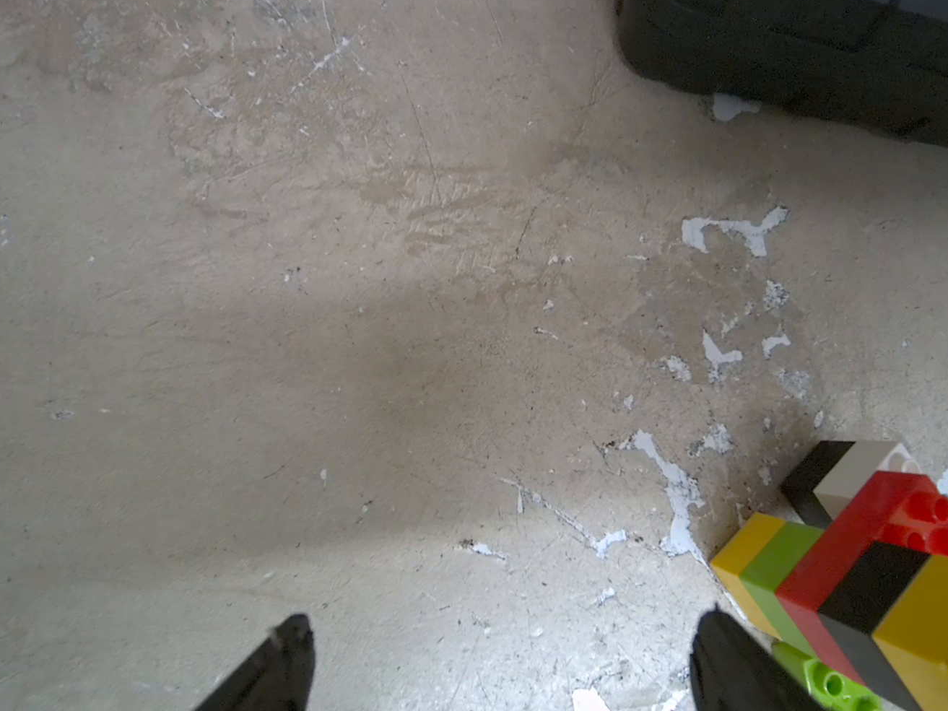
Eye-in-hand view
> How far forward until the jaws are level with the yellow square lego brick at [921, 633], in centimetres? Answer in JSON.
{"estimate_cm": 2.1}
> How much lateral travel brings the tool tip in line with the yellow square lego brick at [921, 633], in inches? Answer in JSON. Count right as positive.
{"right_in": 4.2}
